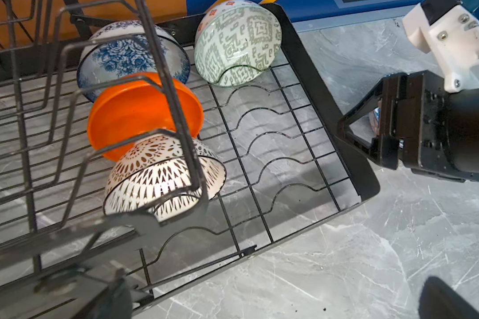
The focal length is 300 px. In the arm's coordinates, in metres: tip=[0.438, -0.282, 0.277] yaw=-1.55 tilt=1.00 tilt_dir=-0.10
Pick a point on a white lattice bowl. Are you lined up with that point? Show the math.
White lattice bowl: at (151, 171)
Where the gripper would land if it went straight down: (226, 307)
Gap right in the picture ≈ -0.075 m
Gap up in the picture ≈ 0.092 m
Picture right, in the arm's axes = (cos(yaw), sin(yaw)) = (cos(-1.55), sin(-1.55)) = (0.021, -1.000)
Picture up, in the arm's axes = (-sin(yaw), cos(yaw)) = (1.000, 0.021)
Move = gap right * picture right + gap up * picture up = -0.075 * (0.021, -1.000) + 0.092 * (1.000, 0.021) = (0.090, 0.077) m
Target = tip + move = (0.438, -0.282) + (0.090, 0.077) = (0.528, -0.205) m
Distance to move = sqrt(0.090^2 + 0.077^2) = 0.118 m
Lined up (within 0.02 m)? 0.118 >= 0.02, so no
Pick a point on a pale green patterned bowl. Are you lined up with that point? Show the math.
Pale green patterned bowl: at (240, 38)
Where the gripper would land if it went straight down: (226, 307)
Gap right in the picture ≈ -0.011 m (measured in the arm's xy plane; from this camera angle, the point appears right of the landing spot)
Gap up in the picture ≈ 0.256 m
Picture right, in the arm's axes = (cos(yaw), sin(yaw)) = (cos(-1.55), sin(-1.55)) = (0.021, -1.000)
Picture up, in the arm's axes = (-sin(yaw), cos(yaw)) = (1.000, 0.021)
Move = gap right * picture right + gap up * picture up = -0.011 * (0.021, -1.000) + 0.256 * (1.000, 0.021) = (0.256, 0.016) m
Target = tip + move = (0.438, -0.282) + (0.256, 0.016) = (0.694, -0.266) m
Distance to move = sqrt(0.256^2 + 0.016^2) = 0.256 m
Lined up (within 0.02 m)? 0.256 >= 0.02, so no
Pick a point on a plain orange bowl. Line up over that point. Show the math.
Plain orange bowl: at (130, 110)
Where the gripper would land if it went straight down: (226, 307)
Gap right in the picture ≈ -0.110 m
Gap up in the picture ≈ 0.154 m
Picture right, in the arm's axes = (cos(yaw), sin(yaw)) = (cos(-1.55), sin(-1.55)) = (0.021, -1.000)
Picture up, in the arm's axes = (-sin(yaw), cos(yaw)) = (1.000, 0.021)
Move = gap right * picture right + gap up * picture up = -0.110 * (0.021, -1.000) + 0.154 * (1.000, 0.021) = (0.152, 0.113) m
Target = tip + move = (0.438, -0.282) + (0.152, 0.113) = (0.590, -0.169) m
Distance to move = sqrt(0.152^2 + 0.113^2) = 0.189 m
Already lined up (within 0.02 m)? 0.189 >= 0.02, so no
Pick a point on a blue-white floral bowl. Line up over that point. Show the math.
Blue-white floral bowl: at (109, 60)
Where the gripper would land if it went straight down: (226, 307)
Gap right in the picture ≈ -0.136 m
Gap up in the picture ≈ 0.198 m
Picture right, in the arm's axes = (cos(yaw), sin(yaw)) = (cos(-1.55), sin(-1.55)) = (0.021, -1.000)
Picture up, in the arm's axes = (-sin(yaw), cos(yaw)) = (1.000, 0.021)
Move = gap right * picture right + gap up * picture up = -0.136 * (0.021, -1.000) + 0.198 * (1.000, 0.021) = (0.195, 0.140) m
Target = tip + move = (0.438, -0.282) + (0.195, 0.140) = (0.633, -0.142) m
Distance to move = sqrt(0.195^2 + 0.140^2) = 0.240 m
Already lined up (within 0.02 m)? 0.240 >= 0.02, so no
